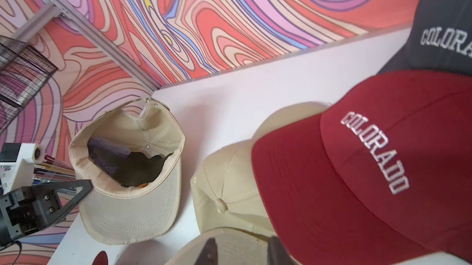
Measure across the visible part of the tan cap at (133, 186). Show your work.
Physical span: about 24.5 cm
Opposite edges: (119, 107), (144, 240)
Span in the image = sqrt((144 - 119)^2 + (240 - 107)^2) = 135 px
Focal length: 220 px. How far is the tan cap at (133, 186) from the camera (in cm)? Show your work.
Distance from the camera = focal length * physical span / span in the image = 220 * 24.5 / 135 = 39.9 cm
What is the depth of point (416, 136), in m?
0.17
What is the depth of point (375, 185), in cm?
18.9
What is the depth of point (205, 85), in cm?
64.2
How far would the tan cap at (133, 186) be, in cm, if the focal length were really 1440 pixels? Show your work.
Distance from the camera = focal length * physical span / span in the image = 1440 * 24.5 / 135 = 261.3 cm
